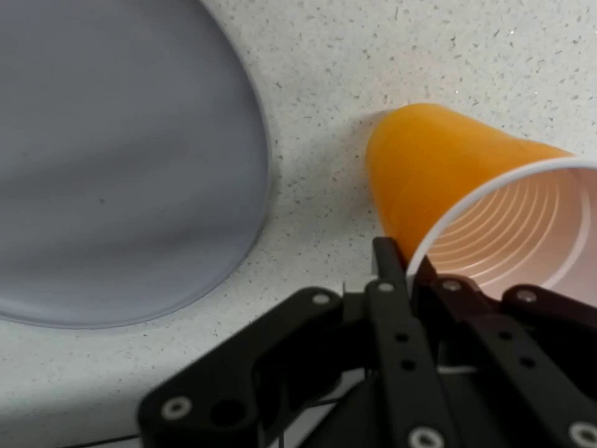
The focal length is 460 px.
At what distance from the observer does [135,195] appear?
28.4cm

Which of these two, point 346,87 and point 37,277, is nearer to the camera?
point 346,87

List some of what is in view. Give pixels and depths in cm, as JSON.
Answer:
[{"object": "orange cup", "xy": [432, 168], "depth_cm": 15.6}]

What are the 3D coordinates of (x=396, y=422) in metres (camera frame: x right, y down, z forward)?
(0.016, 0.032, 0.073)

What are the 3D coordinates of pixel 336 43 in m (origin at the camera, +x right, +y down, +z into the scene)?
(0.020, -0.095, 0.240)

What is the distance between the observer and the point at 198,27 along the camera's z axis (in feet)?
0.754

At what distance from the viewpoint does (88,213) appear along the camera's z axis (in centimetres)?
29.1

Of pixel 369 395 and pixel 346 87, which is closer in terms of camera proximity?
pixel 369 395

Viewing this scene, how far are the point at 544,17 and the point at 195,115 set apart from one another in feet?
0.630

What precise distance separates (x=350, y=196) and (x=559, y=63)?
0.139 meters

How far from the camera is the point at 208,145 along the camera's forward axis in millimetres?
265

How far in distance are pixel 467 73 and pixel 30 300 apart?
323 mm

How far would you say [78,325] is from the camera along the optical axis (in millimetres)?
339

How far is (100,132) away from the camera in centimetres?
26.1

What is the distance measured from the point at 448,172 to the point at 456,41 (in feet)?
0.420

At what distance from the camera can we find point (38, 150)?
0.877 ft

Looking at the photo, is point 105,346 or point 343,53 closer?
point 343,53

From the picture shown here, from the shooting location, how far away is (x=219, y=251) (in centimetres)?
30.4
